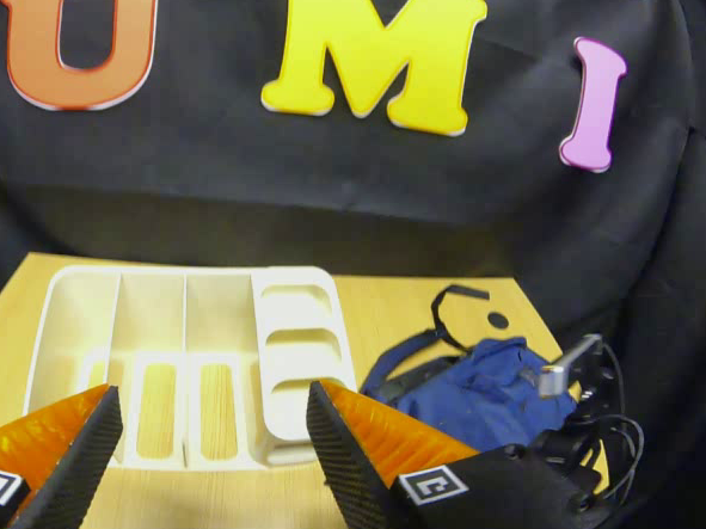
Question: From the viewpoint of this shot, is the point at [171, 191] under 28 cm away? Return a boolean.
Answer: false

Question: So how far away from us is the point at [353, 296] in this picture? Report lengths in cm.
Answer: 69.1

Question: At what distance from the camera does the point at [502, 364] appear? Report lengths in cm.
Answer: 56.2

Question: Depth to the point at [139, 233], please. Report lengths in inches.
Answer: 23.3

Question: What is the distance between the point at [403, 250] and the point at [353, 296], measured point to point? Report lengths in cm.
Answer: 15.4

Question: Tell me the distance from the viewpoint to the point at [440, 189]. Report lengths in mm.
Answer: 679

